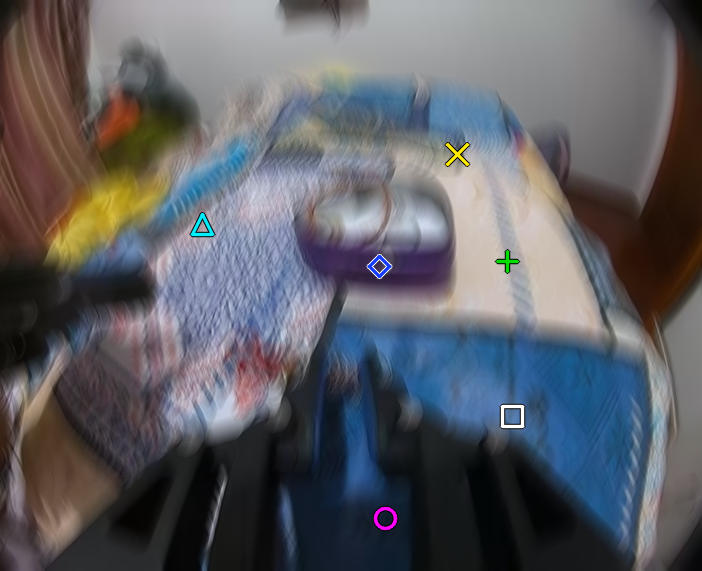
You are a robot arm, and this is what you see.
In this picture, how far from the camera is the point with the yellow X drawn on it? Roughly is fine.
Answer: 30cm
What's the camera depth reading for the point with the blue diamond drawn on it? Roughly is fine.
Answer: 14cm
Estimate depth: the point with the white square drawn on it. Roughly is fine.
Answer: 9cm
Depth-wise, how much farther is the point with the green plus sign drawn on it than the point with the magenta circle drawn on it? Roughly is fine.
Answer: 8cm
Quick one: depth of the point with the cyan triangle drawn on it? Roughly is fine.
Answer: 23cm
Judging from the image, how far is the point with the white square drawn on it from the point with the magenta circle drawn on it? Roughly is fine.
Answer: 6cm
